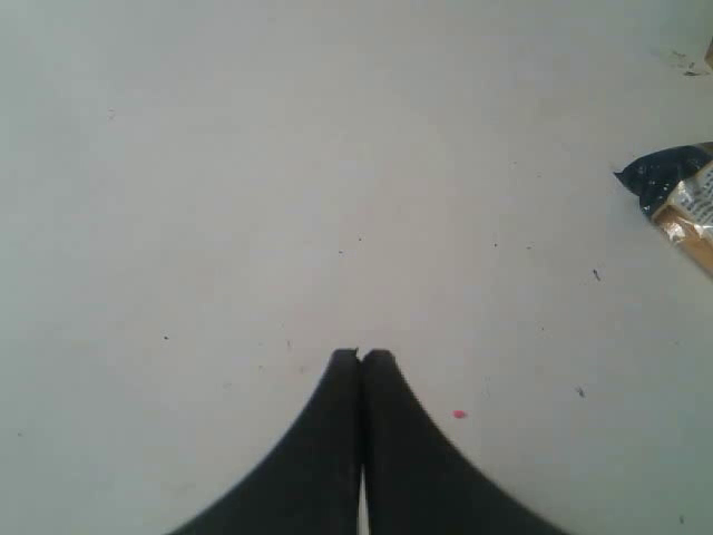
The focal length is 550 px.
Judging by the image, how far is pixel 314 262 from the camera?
0.315m

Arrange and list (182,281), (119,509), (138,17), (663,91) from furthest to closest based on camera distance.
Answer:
(138,17) → (663,91) → (182,281) → (119,509)

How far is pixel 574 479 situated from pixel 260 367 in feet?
0.474

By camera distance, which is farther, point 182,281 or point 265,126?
point 265,126

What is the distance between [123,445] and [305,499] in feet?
0.685

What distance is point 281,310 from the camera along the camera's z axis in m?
0.290

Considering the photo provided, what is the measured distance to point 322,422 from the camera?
86mm

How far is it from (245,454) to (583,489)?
5.41 inches

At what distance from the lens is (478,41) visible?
0.506 meters

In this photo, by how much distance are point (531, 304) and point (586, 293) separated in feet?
0.098

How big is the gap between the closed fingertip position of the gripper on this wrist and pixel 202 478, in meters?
0.143

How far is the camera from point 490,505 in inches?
2.53

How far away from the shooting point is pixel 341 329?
27.9cm

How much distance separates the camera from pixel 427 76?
46.7 centimetres

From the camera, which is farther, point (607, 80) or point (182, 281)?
point (607, 80)

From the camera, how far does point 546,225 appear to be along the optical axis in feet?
1.070

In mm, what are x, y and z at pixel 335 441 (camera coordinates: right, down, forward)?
(-3, 29, 80)

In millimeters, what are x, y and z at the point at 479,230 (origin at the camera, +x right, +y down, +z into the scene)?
(74, -8, 327)

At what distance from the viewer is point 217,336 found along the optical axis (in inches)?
11.05

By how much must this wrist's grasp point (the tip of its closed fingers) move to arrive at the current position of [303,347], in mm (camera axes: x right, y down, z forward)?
(-27, 20, 153)

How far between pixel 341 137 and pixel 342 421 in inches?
13.37

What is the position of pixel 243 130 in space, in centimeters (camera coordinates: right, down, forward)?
(-8.6, -8.6, 42.3)

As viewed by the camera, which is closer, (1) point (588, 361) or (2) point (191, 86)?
(1) point (588, 361)

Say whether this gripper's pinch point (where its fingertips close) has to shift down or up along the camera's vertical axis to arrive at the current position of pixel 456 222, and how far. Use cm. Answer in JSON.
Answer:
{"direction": "up", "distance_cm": 4.4}

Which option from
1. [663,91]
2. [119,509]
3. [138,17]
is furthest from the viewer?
[138,17]

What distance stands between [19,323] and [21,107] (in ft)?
0.840

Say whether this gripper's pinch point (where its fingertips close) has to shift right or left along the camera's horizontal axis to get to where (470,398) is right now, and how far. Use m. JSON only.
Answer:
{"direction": "right", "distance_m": 0.050}
